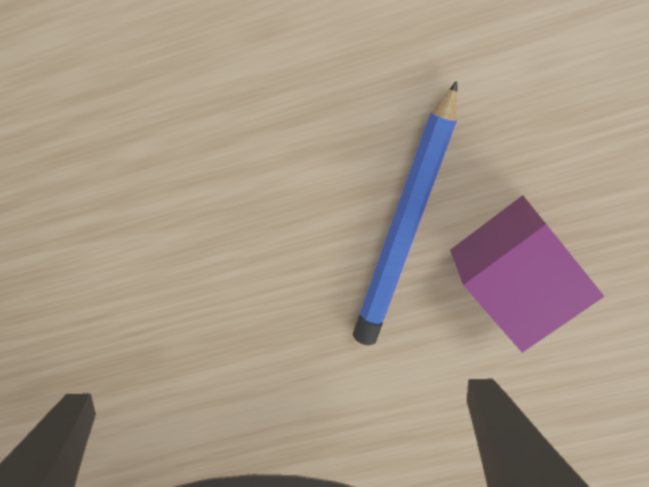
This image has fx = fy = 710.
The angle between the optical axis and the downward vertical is 21 degrees.
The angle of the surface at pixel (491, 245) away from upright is 0 degrees.
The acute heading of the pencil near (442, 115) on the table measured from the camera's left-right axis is 73 degrees.
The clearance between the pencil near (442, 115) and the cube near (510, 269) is 15 millimetres.
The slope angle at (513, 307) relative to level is 0 degrees.
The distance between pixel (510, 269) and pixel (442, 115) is 54 millimetres.
